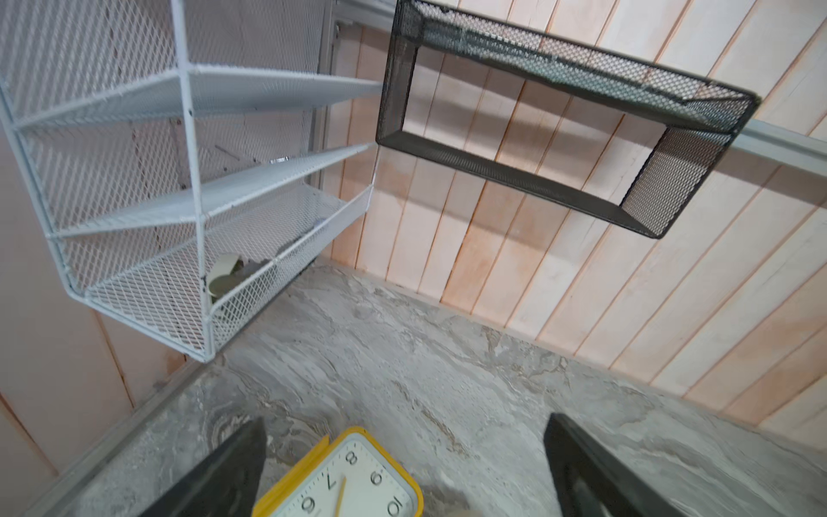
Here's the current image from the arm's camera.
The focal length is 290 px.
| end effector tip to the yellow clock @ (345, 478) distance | 0.212 m. |
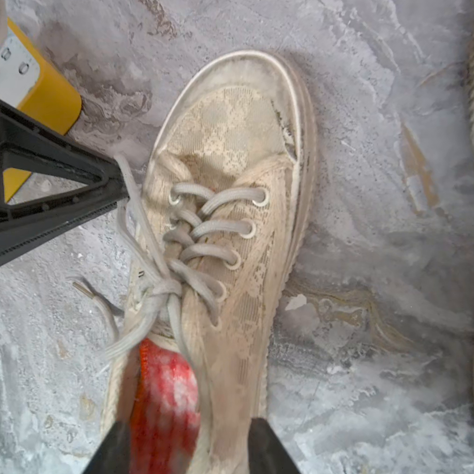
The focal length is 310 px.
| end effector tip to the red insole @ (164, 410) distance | 0.050 m. |
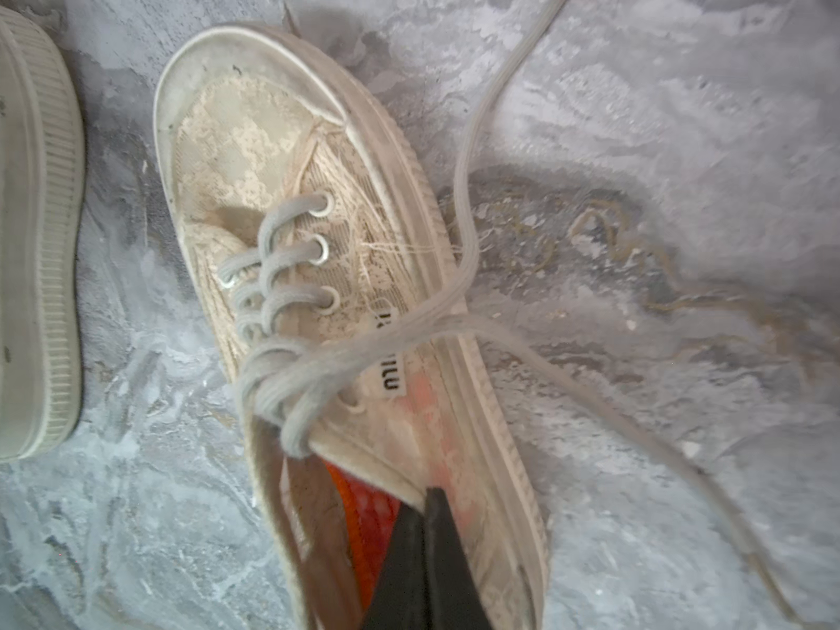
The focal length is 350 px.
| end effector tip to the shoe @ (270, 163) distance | 0.123 m. |
